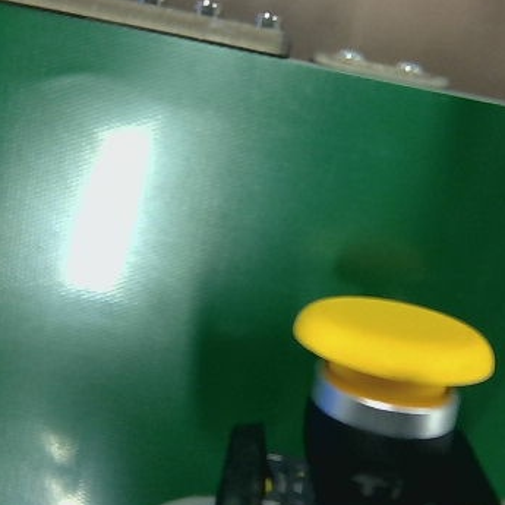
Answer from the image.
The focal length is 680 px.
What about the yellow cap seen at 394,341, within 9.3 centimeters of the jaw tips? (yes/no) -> Yes.
